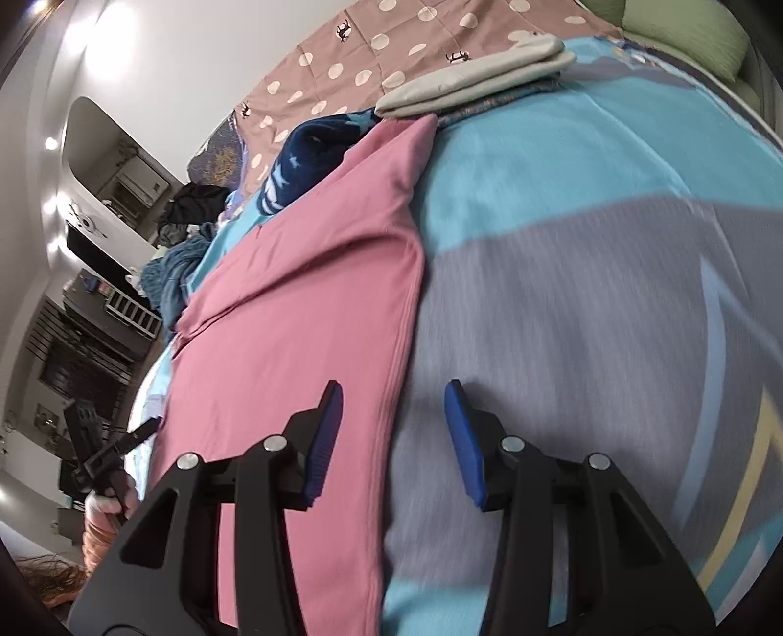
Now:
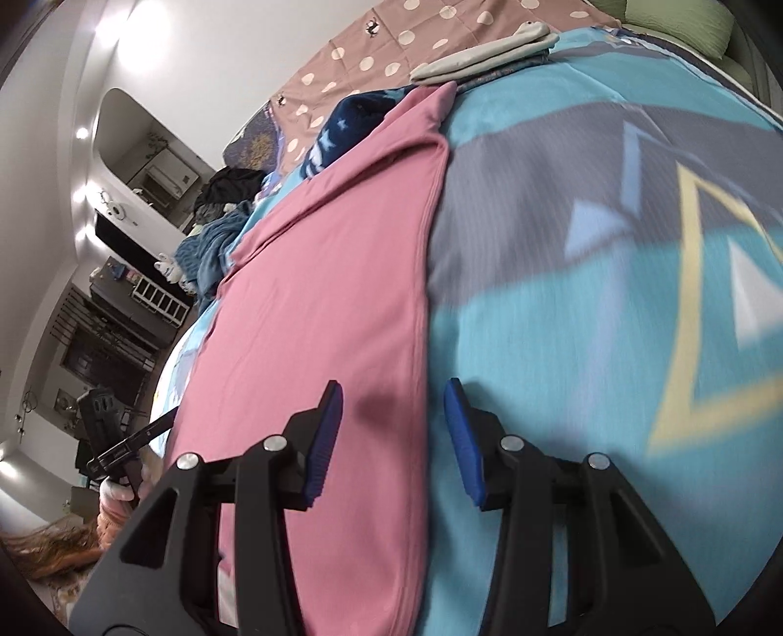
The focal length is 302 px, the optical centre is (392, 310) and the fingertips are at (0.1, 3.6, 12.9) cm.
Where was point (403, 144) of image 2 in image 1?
[359, 233]
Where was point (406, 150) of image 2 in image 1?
[364, 241]
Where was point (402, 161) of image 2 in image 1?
[359, 254]
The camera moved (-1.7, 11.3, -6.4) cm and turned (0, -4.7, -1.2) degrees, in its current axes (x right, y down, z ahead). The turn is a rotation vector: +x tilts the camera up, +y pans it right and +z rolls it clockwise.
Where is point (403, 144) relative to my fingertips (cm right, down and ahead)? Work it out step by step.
Same point in image 1: (359, 233)
Lens distortion: too large to triangulate
Depth by eye ≈ 27.2 cm
Right of the camera ≈ 1.2 cm
Down from the camera ≈ -16.8 cm
From the fingertips = (right, down, depth) - fingertips = (1.2, -16.8, 27.2) - (0.1, 3.6, 12.9) = (1.1, -20.4, 14.3) cm
Between the fingers? no
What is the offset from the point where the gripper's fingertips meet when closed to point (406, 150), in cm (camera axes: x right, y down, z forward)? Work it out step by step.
Same point in image 1: (364, 241)
Lens distortion: too large to triangulate
Depth by eye ≈ 28.7 cm
Right of the camera ≈ 1.5 cm
Down from the camera ≈ -16.9 cm
From the fingertips = (right, down, depth) - fingertips = (1.5, -16.9, 28.7) - (0.1, 3.6, 12.9) = (1.4, -20.5, 15.8) cm
Between the fingers? no
